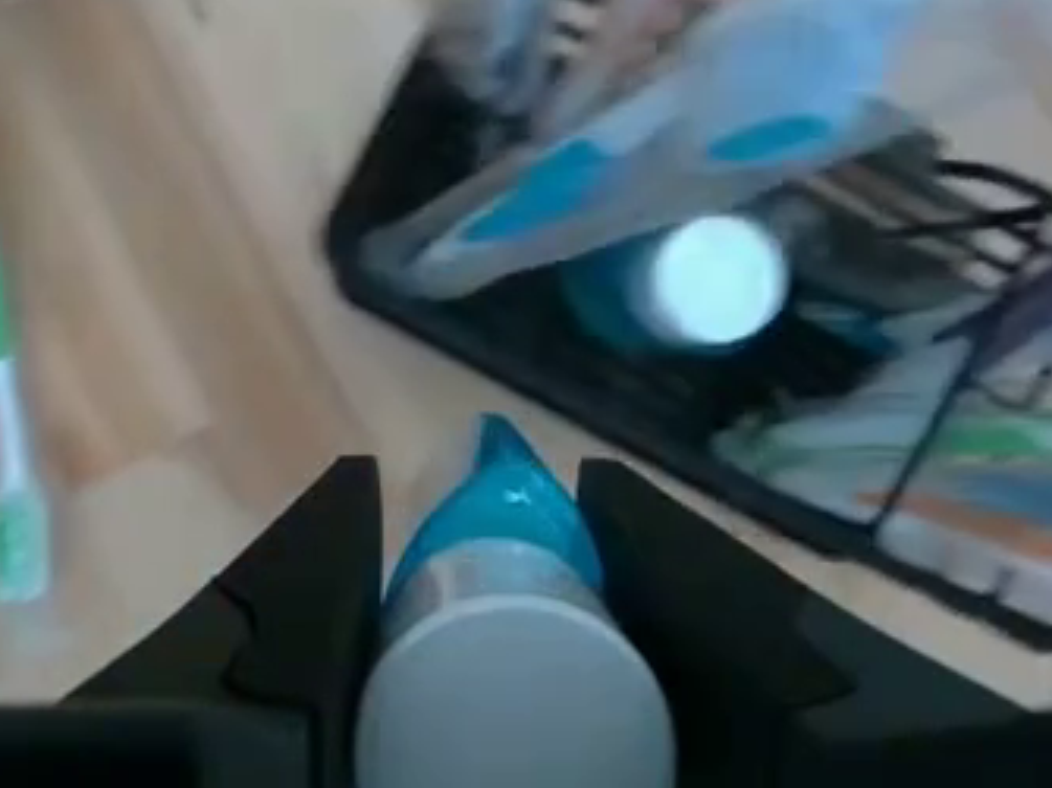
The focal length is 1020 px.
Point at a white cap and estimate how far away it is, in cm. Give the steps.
Pixel: (711, 290)
Endpoints: (642, 280), (786, 280)
Size in the image = 786 - 642 = 144 px
Actual size ≈ 2.5 cm
Depth = focal length × actual size / size in the image = 1020 × 2.5 / 144 = 17.7 cm
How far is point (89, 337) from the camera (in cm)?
28.2
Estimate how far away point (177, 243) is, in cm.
28.2
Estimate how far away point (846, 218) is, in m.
0.191
